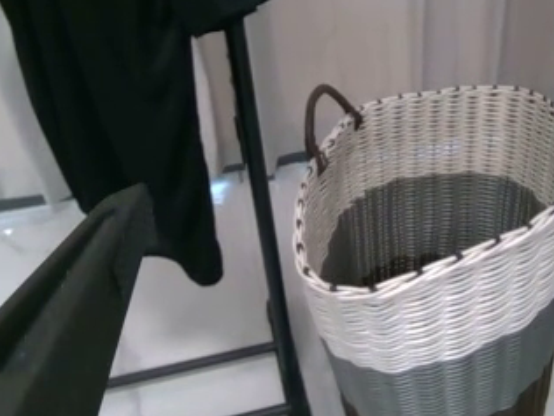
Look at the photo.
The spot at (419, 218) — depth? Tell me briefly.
0.986 m from the camera.
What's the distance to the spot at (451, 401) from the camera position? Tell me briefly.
Looks like 0.661 m.
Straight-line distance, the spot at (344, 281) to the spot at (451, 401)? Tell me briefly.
About 0.269 m.
